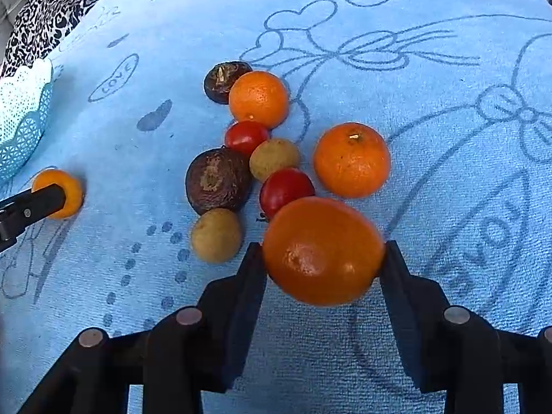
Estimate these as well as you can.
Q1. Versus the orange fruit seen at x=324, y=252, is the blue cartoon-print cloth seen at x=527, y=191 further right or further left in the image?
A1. Right.

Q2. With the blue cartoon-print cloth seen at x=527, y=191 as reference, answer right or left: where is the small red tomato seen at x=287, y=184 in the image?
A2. Left.

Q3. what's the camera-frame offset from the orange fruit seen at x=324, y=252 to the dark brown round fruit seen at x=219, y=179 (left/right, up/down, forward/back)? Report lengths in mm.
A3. Left by 56 mm, up by 18 mm and forward by 80 mm.

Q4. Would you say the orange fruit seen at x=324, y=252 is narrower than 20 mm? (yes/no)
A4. No.

